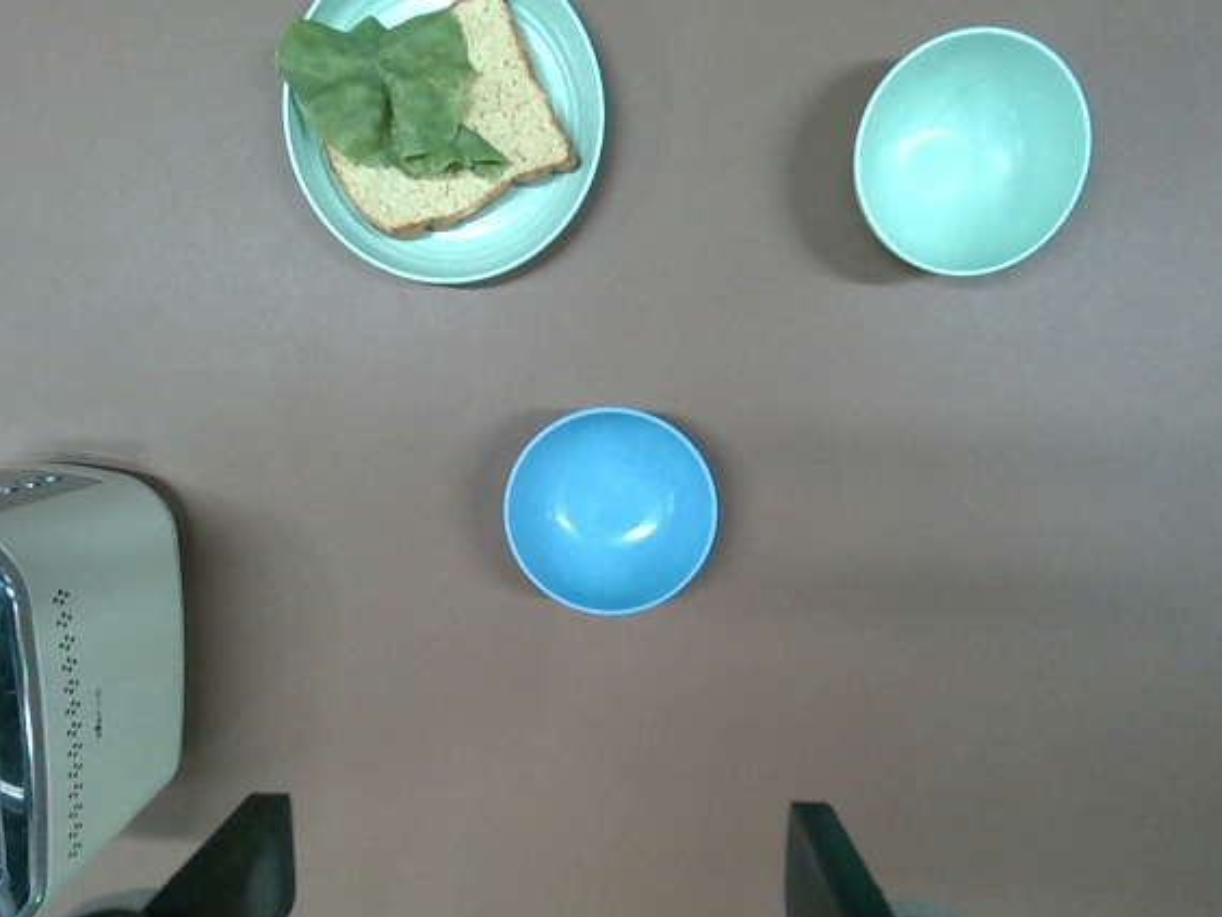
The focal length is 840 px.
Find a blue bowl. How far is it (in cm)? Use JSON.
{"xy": [609, 488], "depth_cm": 58.3}
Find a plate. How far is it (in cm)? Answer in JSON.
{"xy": [531, 215], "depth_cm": 54.2}
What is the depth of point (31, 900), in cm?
46.9
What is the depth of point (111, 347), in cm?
57.5
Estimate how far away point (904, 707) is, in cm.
61.2
